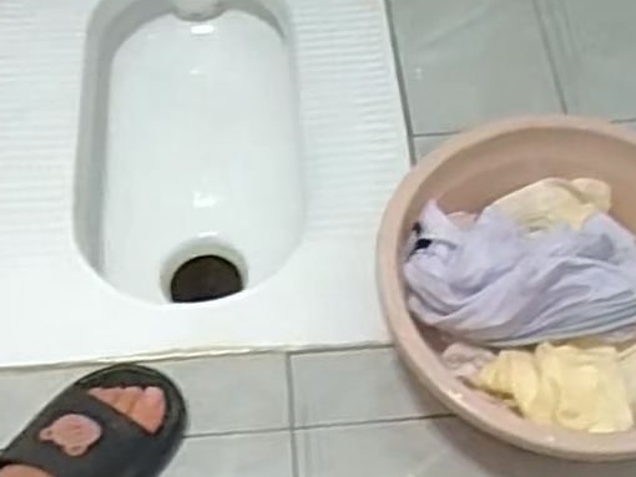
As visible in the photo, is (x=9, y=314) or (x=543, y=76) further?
(x=543, y=76)

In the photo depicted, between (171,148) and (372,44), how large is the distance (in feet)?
0.919

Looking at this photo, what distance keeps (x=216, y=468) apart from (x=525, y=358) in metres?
0.263

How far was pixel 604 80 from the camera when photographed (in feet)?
3.421

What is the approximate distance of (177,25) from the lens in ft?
3.837

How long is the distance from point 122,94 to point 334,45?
271mm

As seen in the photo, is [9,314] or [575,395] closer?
[575,395]

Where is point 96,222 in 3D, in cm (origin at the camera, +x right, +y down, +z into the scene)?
(-27.0, -2.0, 117.1)

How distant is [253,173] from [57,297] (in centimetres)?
36.3

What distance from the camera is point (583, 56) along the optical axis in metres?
1.060

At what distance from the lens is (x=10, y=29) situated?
3.607ft

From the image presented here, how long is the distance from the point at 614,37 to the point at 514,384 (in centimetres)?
49.9

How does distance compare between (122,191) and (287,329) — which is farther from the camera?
(122,191)

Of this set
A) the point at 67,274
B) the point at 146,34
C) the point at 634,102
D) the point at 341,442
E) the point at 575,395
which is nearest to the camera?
the point at 575,395

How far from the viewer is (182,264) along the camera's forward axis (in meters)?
1.077

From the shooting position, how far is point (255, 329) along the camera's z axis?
0.847 meters

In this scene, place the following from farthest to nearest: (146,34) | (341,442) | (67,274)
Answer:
(146,34) > (67,274) > (341,442)

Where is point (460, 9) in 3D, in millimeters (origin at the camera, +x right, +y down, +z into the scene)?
(167, -269, 1111)

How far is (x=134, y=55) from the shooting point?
117.2cm

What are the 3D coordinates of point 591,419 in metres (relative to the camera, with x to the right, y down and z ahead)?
(0.206, 0.136, 0.709)

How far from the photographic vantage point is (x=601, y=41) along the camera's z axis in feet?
3.489

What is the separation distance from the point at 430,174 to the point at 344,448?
24.2 cm

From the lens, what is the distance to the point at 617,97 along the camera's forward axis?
40.29 inches
